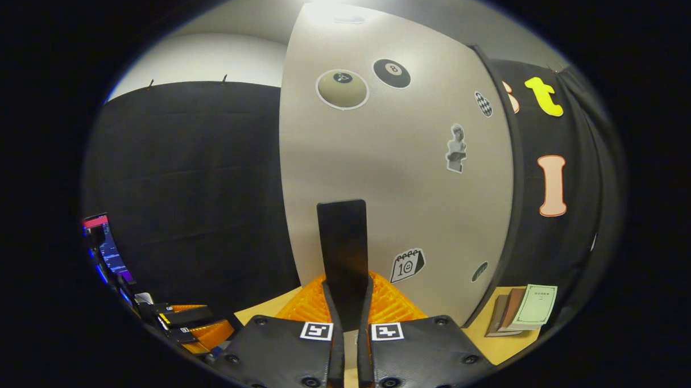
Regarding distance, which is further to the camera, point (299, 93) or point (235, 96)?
point (235, 96)

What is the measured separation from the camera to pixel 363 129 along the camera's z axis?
5.66 inches

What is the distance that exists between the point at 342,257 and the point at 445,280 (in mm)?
190

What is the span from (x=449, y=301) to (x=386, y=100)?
344mm

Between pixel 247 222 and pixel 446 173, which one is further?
pixel 247 222

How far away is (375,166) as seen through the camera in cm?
14.9

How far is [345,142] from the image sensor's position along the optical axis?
14.1 cm

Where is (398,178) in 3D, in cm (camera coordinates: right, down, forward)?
(4.7, -1.6, 15.6)

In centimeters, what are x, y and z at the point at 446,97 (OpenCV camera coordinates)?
(12.4, -13.7, 17.0)

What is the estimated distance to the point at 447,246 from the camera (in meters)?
0.189

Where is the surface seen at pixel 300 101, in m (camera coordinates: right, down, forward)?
(-0.037, -0.084, 0.125)

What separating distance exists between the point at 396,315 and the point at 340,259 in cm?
5.7

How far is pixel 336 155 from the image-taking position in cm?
13.9

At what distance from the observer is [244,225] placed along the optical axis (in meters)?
0.390

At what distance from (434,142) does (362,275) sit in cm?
16.0

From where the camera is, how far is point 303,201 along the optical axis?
132 millimetres

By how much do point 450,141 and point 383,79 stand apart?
0.352ft

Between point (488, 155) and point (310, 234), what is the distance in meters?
0.267

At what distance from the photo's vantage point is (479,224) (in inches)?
8.14

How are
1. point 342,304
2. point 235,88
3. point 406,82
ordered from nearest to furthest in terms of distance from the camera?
point 342,304 → point 406,82 → point 235,88

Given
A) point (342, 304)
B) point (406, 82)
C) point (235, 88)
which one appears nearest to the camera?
point (342, 304)

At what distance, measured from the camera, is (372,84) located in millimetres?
143

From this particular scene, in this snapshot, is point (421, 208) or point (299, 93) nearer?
point (299, 93)
